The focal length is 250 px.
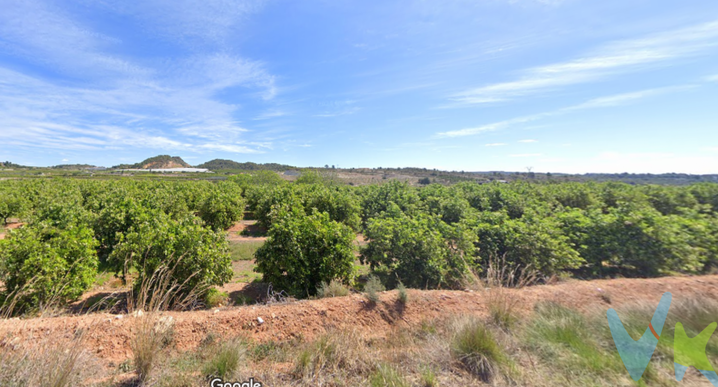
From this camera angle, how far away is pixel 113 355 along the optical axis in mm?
4623

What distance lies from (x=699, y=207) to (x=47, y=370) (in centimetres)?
2302

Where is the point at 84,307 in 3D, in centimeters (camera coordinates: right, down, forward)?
(-844, 352, 761)

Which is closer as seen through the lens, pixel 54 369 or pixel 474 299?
pixel 54 369

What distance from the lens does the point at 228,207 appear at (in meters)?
18.0

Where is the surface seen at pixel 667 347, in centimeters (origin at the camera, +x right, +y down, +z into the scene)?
(436, 218, 346)

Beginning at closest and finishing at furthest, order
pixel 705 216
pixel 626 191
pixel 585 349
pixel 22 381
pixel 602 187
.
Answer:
pixel 22 381
pixel 585 349
pixel 705 216
pixel 626 191
pixel 602 187

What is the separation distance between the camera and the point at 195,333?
515cm

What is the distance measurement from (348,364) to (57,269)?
25.4 feet

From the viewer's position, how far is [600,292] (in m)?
6.64

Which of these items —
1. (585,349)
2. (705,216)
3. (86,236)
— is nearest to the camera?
(585,349)

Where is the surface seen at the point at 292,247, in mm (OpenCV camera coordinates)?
(-2061, 1691, 7664)

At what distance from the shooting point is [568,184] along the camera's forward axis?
874 inches

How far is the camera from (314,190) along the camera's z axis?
70.9ft

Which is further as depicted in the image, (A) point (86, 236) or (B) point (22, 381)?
(A) point (86, 236)

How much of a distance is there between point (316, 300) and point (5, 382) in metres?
4.60

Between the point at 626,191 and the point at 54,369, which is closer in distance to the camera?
the point at 54,369

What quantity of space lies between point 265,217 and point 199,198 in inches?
208

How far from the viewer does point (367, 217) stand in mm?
18382

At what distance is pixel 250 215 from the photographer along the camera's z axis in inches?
1113

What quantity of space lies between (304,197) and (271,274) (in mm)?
10647

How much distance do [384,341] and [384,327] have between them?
973 millimetres

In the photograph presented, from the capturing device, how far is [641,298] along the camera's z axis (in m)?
6.35
